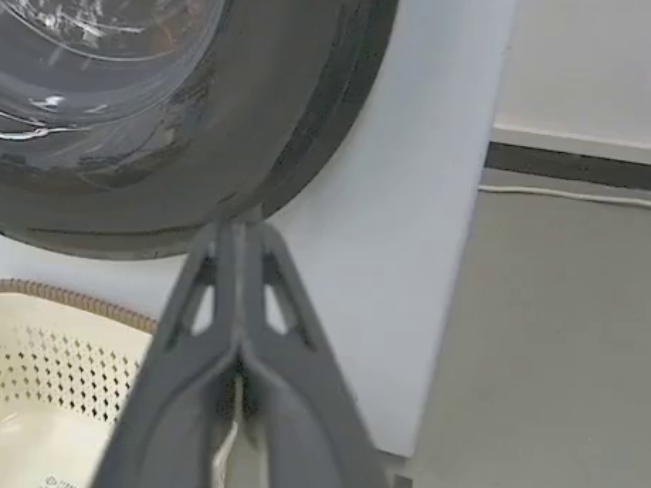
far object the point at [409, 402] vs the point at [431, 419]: the point at [431, 419]
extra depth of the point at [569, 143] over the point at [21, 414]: 345 millimeters
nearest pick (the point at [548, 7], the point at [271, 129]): the point at [271, 129]
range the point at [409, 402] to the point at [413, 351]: 62 millimeters
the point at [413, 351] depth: 558 millimeters
